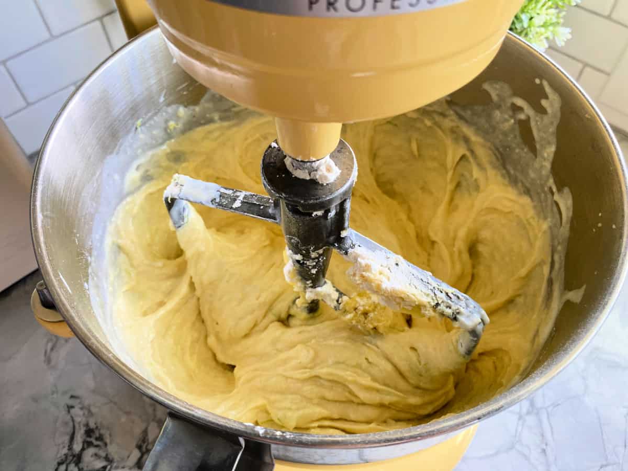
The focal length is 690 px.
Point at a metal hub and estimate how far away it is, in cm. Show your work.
Position in the image: (310, 210)
Endpoints: (275, 143), (315, 307)
Size in pixels = sqrt((315 - 275)^2 + (307 - 143)^2) = 169 px
Actual size ≈ 6.5 cm
Distance from the camera = focal length * actual size / size in pixels = 690 * 6.5 / 169 = 26.5 cm
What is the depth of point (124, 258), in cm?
34.9
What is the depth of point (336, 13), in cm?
17.0
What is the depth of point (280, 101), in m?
0.19
